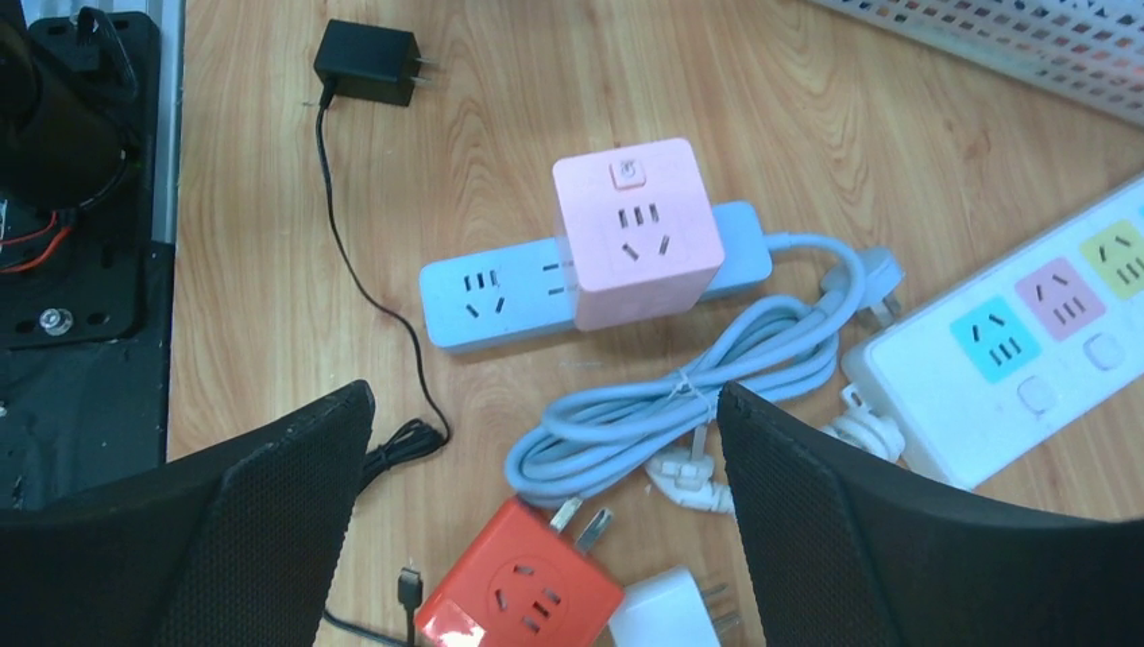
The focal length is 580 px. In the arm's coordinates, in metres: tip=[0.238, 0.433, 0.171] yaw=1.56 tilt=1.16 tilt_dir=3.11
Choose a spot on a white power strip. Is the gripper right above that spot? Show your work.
White power strip: at (1019, 351)
Spot straight below the gripper: (540, 444)
Offset right in the image ≈ 0.230 m
Offset up in the image ≈ 0.043 m
Image right, in the arm's axes = (cos(yaw), sin(yaw)) = (cos(1.56), sin(1.56)) = (0.011, 1.000)
Image up, in the arm's axes = (-sin(yaw), cos(yaw)) = (-1.000, 0.011)
Move = offset right × image right + offset up × image up = 0.230 × (0.011, 1.000) + 0.043 × (-1.000, 0.011) = (-0.040, 0.230) m
Goal = tip + move = (0.238, 0.433) + (-0.040, 0.230) = (0.198, 0.663) m
Length of the move = √((-0.040)² + 0.230²) = 0.233 m
Lined up (within 0.02 m)? 0.233 ≥ 0.02, so no
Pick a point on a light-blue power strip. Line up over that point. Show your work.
Light-blue power strip: at (494, 293)
Spot straight below the gripper: (540, 444)
Offset right in the image ≈ -0.024 m
Offset up in the image ≈ 0.070 m
Image right, in the arm's axes = (cos(yaw), sin(yaw)) = (cos(1.56), sin(1.56)) = (0.011, 1.000)
Image up, in the arm's axes = (-sin(yaw), cos(yaw)) = (-1.000, 0.011)
Move = offset right × image right + offset up × image up = -0.024 × (0.011, 1.000) + 0.070 × (-1.000, 0.011) = (-0.070, -0.023) m
Goal = tip + move = (0.238, 0.433) + (-0.070, -0.023) = (0.168, 0.410) m
Length of the move = √((-0.070)² + (-0.023)²) = 0.074 m
Already lined up (within 0.02 m)? 0.074 ≥ 0.02, so no
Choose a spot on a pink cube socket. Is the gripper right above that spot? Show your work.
Pink cube socket: at (637, 232)
Spot straight below the gripper: (540, 444)
Offset right in the image ≈ 0.036 m
Offset up in the image ≈ 0.075 m
Image right, in the arm's axes = (cos(yaw), sin(yaw)) = (cos(1.56), sin(1.56)) = (0.011, 1.000)
Image up, in the arm's axes = (-sin(yaw), cos(yaw)) = (-1.000, 0.011)
Move = offset right × image right + offset up × image up = 0.036 × (0.011, 1.000) + 0.075 × (-1.000, 0.011) = (-0.075, 0.037) m
Goal = tip + move = (0.238, 0.433) + (-0.075, 0.037) = (0.163, 0.470) m
Length of the move = √((-0.075)² + 0.037²) = 0.084 m
Lined up (within 0.02 m)? 0.084 ≥ 0.02, so no
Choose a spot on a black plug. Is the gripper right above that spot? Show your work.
Black plug: at (367, 61)
Spot straight below the gripper: (540, 444)
Offset right in the image ≈ -0.100 m
Offset up in the image ≈ 0.204 m
Image right, in the arm's axes = (cos(yaw), sin(yaw)) = (cos(1.56), sin(1.56)) = (0.011, 1.000)
Image up, in the arm's axes = (-sin(yaw), cos(yaw)) = (-1.000, 0.011)
Move = offset right × image right + offset up × image up = -0.100 × (0.011, 1.000) + 0.204 × (-1.000, 0.011) = (-0.205, -0.098) m
Goal = tip + move = (0.238, 0.433) + (-0.205, -0.098) = (0.033, 0.335) m
Length of the move = √((-0.205)² + (-0.098)²) = 0.227 m
Lined up (within 0.02 m)? 0.227 ≥ 0.02, so no
